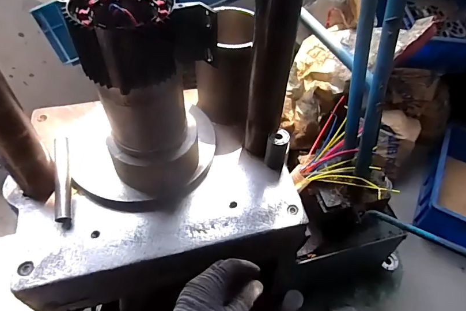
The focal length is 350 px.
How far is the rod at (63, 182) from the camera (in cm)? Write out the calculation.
Edge pixels: (62, 136), (63, 227)
True span ≈ 15.1 cm
Span in the image = √((63 - 62)² + (227 - 136)²) = 91 px
Distance = focal length × true span / span in the image = 350 × 15.1 / 91 = 58.1 cm
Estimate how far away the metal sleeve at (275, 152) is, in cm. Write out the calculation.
Edge pixels: (281, 129), (272, 169)
True span ≈ 7.7 cm
Span in the image = √((281 - 272)² + (169 - 129)²) = 41 px
Distance = focal length × true span / span in the image = 350 × 7.7 / 41 = 65.7 cm
